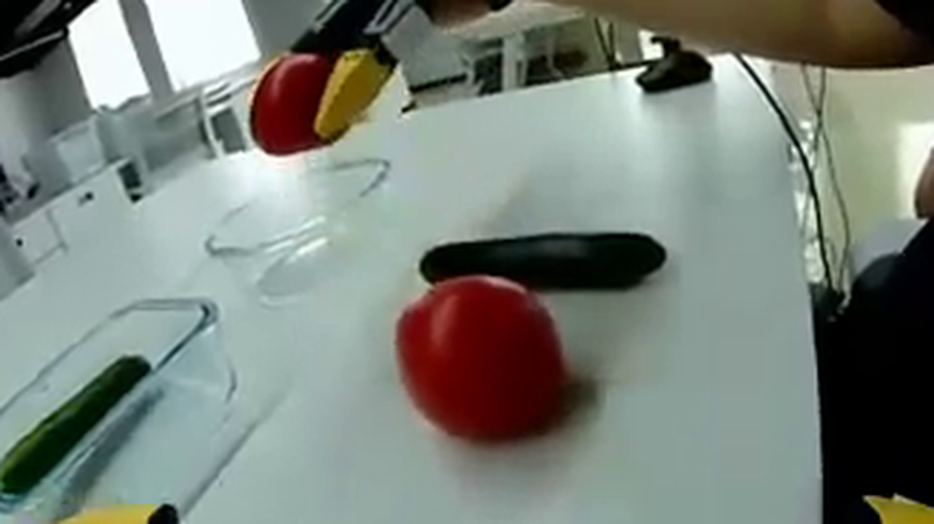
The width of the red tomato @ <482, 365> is 6.9 centimetres.
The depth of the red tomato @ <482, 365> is 23.4 centimetres.
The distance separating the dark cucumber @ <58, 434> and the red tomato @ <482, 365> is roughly 28.1 centimetres.
